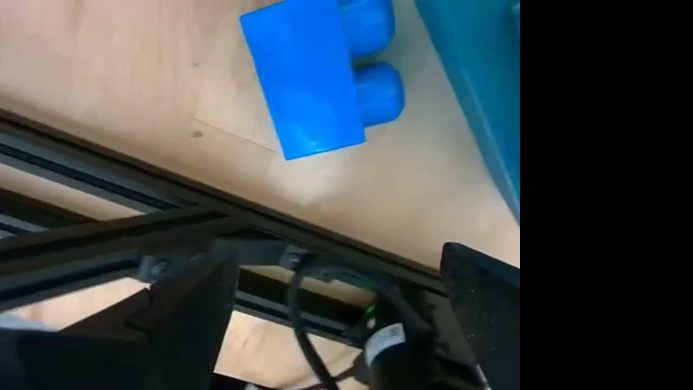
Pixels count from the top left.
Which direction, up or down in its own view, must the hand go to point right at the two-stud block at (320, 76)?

Up.

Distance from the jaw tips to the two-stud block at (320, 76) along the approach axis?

6.6 cm.

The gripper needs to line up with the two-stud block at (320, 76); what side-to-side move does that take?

0.4 cm left.

